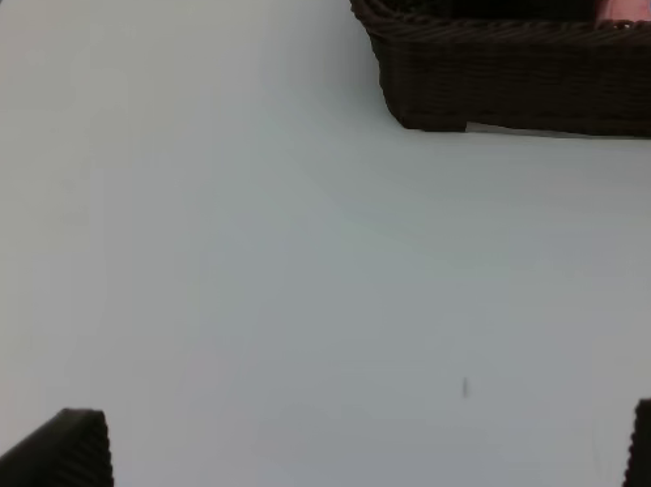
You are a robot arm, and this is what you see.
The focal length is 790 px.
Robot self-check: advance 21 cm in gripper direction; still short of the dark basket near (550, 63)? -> Yes
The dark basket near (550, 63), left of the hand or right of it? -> Right
